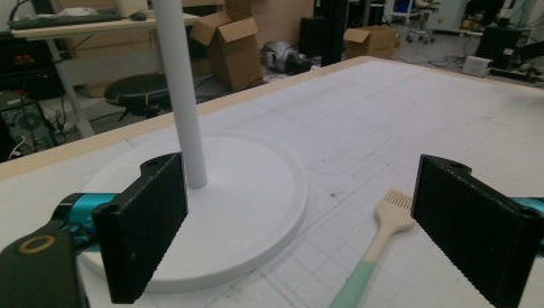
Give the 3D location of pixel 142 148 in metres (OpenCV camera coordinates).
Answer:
(-0.150, -0.007, 0.329)

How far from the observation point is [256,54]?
7.403ft

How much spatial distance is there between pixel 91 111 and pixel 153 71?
47.7 cm

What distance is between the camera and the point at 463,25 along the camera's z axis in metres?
3.704

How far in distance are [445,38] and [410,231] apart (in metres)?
4.575

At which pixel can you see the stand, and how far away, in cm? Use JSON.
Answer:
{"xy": [210, 206], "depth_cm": 24.3}

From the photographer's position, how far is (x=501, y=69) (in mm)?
2516

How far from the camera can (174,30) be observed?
0.196 meters

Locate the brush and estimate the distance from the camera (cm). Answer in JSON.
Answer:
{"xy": [376, 246], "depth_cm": 21.9}

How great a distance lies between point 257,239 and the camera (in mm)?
213

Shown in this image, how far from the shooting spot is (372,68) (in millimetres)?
637

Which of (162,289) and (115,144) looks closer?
(162,289)

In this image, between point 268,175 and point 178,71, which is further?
point 268,175

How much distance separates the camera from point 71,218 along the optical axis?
0.237 feet

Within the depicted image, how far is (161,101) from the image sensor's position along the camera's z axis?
1.131 metres

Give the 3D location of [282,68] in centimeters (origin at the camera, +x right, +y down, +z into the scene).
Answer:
(9.6, -78.2, 259.1)

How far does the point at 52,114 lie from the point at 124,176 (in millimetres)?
1980

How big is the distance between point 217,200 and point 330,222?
0.329 ft

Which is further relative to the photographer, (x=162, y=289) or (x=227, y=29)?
(x=227, y=29)
